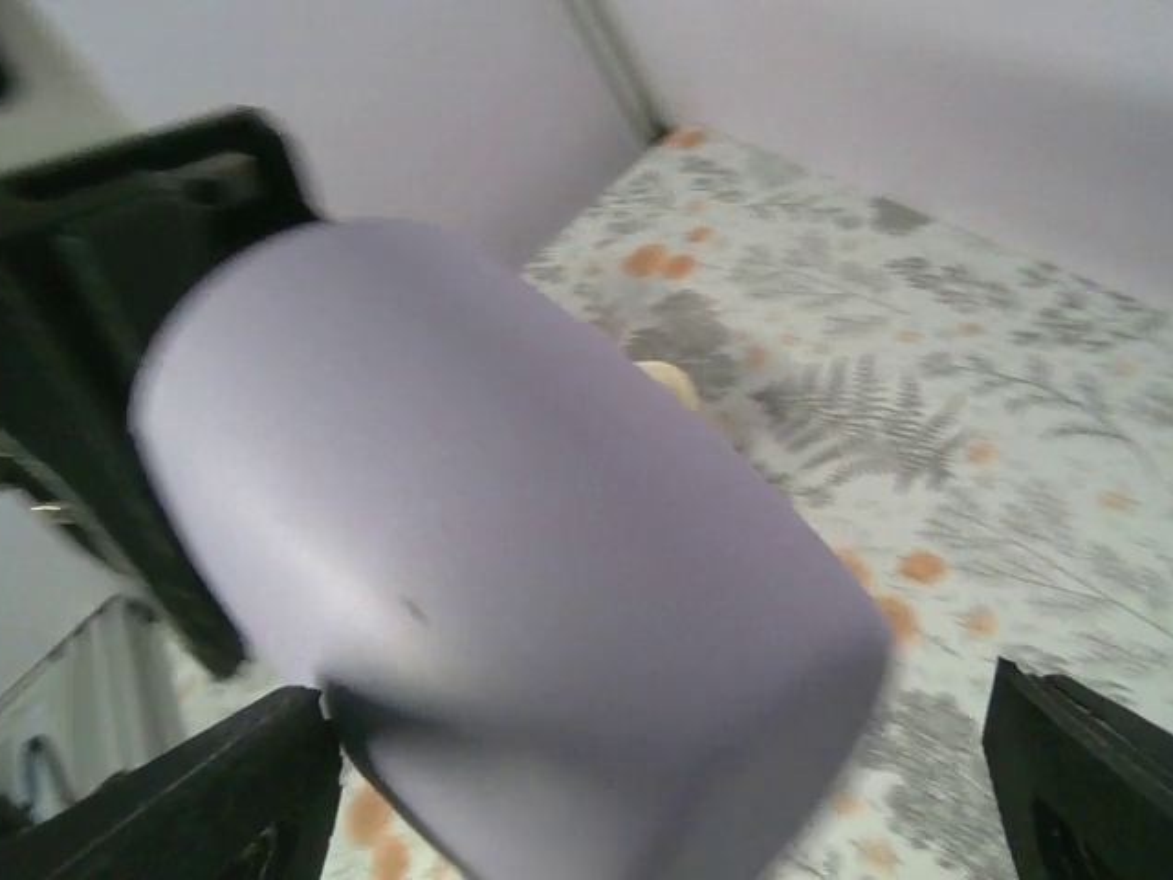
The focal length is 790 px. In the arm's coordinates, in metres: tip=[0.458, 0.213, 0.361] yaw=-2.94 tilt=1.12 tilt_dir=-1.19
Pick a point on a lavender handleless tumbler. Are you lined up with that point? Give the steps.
Lavender handleless tumbler: pixel (503, 558)
Where the gripper would land if lowered vertically: (680, 727)
Error right in the image: about -0.010 m
Error up in the image: about 0.011 m
Image right, in the arm's axes = (cos(yaw), sin(yaw)) = (cos(-2.94), sin(-2.94)) = (-0.980, -0.200)
Image up, in the arm's axes = (-sin(yaw), cos(yaw)) = (0.200, -0.980)
Move = error right * image right + error up * image up = -0.010 * (-0.980, -0.200) + 0.011 * (0.200, -0.980) = (0.012, -0.009) m
Goal = tip + move = (0.458, 0.213) + (0.012, -0.009) = (0.470, 0.204) m
Distance to move = sqrt(0.012^2 + (-0.009)^2) = 0.015 m
Lined up (within 0.02 m)? 0.015 < 0.02, so yes
